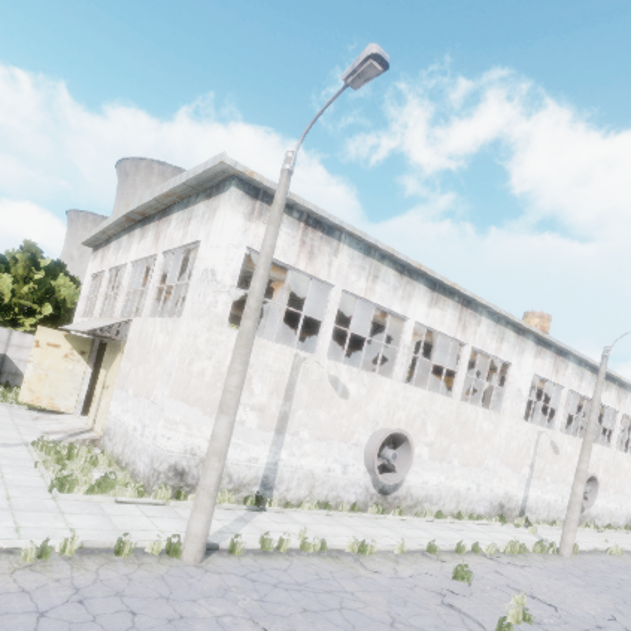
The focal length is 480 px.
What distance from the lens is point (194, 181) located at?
641 inches

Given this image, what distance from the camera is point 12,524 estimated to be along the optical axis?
8977 millimetres

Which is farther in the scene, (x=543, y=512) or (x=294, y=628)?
(x=543, y=512)

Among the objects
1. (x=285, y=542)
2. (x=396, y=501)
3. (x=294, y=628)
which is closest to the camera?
(x=294, y=628)

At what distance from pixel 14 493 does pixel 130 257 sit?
13166 millimetres

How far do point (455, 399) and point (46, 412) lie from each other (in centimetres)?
2058

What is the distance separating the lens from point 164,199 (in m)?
18.9

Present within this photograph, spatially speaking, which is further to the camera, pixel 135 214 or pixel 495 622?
pixel 135 214

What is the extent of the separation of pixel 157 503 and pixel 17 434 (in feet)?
27.0

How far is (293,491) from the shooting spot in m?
16.2

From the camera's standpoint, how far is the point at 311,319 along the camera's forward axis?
3458cm

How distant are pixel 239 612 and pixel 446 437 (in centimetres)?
1548

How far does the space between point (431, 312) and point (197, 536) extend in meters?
14.2

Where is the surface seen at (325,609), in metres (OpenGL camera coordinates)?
(0.20, -5.63, -8.55)

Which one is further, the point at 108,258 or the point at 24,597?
the point at 108,258

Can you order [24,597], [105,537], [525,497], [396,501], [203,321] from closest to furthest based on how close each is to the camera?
[24,597]
[105,537]
[203,321]
[396,501]
[525,497]

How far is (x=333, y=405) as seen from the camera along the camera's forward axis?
17.3m

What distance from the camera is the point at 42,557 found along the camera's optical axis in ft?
25.6

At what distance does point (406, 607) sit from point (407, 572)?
2353mm

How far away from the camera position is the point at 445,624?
9210 mm

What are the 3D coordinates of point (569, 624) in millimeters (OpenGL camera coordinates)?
(6147, -7499, -10960)

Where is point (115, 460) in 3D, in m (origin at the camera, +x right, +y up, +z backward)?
(-7.18, -5.20, -16.39)

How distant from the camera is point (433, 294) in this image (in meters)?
20.6
